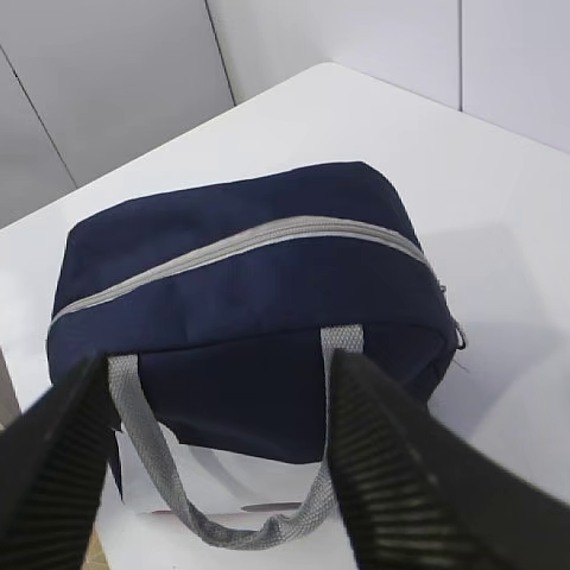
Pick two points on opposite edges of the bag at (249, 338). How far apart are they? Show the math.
Physical size ≈ 19.9 cm
Opposite edges: (179, 191), (331, 510)
Size in pixels = √((331 - 179)² + (510 - 191)²) = 353 px
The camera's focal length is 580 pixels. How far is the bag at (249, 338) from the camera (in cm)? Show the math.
Depth = focal length × physical size / size in pixels = 580 × 19.9 / 353 = 32.7 cm
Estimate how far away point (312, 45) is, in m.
0.953
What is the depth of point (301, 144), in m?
0.760
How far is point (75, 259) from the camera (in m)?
0.366
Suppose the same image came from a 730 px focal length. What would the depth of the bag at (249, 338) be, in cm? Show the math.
Depth = focal length × physical size / size in pixels = 730 × 19.9 / 353 = 41.2 cm
